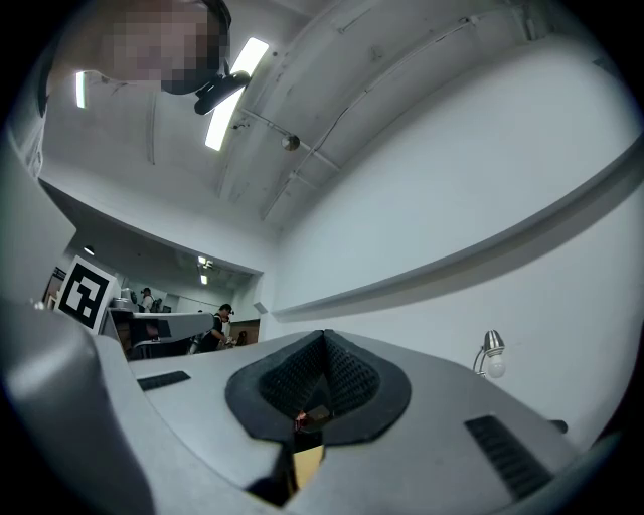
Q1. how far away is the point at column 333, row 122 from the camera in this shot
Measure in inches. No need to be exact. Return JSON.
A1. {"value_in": 51}

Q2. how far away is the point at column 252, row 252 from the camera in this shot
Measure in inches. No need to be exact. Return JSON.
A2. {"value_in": 97}

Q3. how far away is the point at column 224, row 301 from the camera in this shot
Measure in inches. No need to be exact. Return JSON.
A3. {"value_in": 223}

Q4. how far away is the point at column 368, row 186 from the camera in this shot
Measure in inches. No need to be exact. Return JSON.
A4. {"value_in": 52}

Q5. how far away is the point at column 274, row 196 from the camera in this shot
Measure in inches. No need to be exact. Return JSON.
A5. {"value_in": 98}

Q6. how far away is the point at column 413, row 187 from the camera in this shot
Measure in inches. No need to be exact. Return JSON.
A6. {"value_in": 36}

